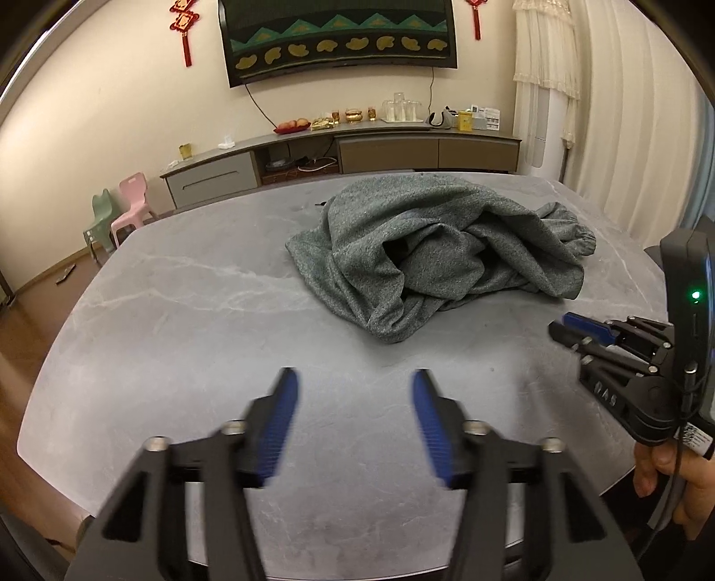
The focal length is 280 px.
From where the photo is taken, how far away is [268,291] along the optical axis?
351 mm

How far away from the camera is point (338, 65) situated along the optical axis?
1.161 metres

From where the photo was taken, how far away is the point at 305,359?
268 mm

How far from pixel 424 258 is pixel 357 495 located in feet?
0.700

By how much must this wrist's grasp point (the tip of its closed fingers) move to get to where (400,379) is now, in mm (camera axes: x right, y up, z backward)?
(42, -35, -111)

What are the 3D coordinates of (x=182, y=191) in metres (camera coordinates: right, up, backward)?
(-1.053, 0.679, -1.367)

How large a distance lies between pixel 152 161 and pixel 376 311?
2.150 metres

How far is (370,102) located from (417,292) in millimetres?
1673

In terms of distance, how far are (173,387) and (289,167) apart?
59.20 inches

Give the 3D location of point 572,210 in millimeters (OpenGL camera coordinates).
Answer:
(519, 218, -478)

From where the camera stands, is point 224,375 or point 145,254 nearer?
point 224,375

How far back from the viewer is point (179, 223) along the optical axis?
1.891 ft

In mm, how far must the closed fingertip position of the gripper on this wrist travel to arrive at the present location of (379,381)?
120

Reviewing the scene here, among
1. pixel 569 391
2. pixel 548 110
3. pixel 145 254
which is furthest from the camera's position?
pixel 548 110

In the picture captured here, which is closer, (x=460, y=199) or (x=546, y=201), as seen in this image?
(x=460, y=199)

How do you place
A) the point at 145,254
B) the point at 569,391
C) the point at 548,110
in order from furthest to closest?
the point at 548,110
the point at 145,254
the point at 569,391

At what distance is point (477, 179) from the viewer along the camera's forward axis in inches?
23.32

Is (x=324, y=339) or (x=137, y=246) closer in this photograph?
(x=324, y=339)

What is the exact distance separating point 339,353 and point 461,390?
122 mm

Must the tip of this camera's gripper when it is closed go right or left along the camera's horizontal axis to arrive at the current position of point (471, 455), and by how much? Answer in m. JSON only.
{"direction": "right", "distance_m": 0.037}

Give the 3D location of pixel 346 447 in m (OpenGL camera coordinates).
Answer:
(-0.006, -0.118, -0.203)

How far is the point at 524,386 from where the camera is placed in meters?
0.213

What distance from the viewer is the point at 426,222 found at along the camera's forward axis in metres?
0.233

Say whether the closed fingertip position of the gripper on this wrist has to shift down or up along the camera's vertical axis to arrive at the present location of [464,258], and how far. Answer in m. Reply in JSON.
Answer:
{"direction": "up", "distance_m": 0.076}

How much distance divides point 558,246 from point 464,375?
6.89 inches

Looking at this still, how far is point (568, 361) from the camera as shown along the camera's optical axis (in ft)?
0.723

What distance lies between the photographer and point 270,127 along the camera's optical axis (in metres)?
1.446
